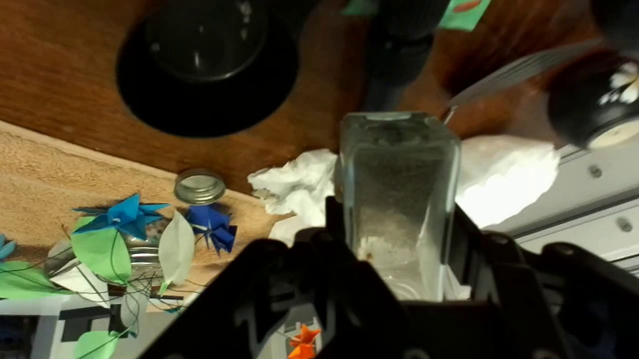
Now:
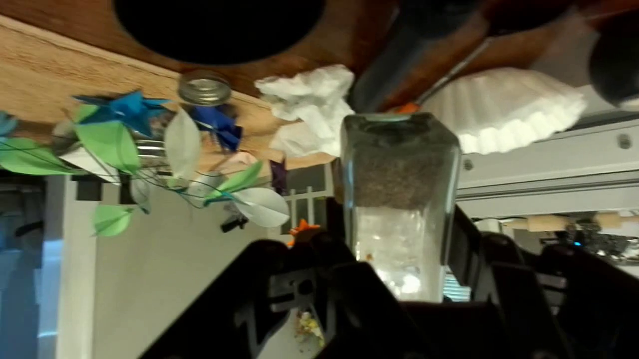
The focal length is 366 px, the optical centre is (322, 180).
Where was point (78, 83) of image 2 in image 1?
[80, 191]
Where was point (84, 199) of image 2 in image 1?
[69, 339]
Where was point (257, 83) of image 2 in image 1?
[249, 177]
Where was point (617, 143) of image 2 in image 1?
[618, 227]
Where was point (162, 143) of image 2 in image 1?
[157, 249]
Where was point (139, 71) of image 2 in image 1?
[138, 174]
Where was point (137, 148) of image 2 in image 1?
[130, 256]
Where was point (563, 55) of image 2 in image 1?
[526, 121]
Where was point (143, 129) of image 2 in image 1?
[138, 234]
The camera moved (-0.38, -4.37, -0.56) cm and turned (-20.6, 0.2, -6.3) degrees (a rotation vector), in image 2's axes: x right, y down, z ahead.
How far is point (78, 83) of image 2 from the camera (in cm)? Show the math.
Same point in image 1: (80, 191)
Lens distortion: small
With the camera's turn undone = (80, 191) rotated by (20.6, -0.2, 6.3) degrees = (69, 25)
Parallax in y = 25 - 83 = -58 px
Pixels from centre = 25 - 180 = -155 px
Depth = (focal length · move down - pixels from centre · move ahead) / parallax = (366 · (-4.37) - (-155) · (-0.56)) / (-58) = (-1599.42 - 86.8) / (-58) = -1686.22 / (-58) = 29.1 cm
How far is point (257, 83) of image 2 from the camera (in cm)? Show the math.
Same point in image 1: (249, 177)
Lens distortion: small
With the camera's turn undone = (249, 177) rotated by (20.6, -0.2, 6.3) degrees = (251, 30)
Parallax in y = 30 - 83 = -53 px
Pixels from centre = 30 - 180 = -150 px
Depth = (focal length · move down - pixels from centre · move ahead) / parallax = (366 · (-4.37) - (-150) · (-0.56)) / (-53) = (-1599.42 - 84) / (-53) = -1683.42 / (-53) = 31.8 cm
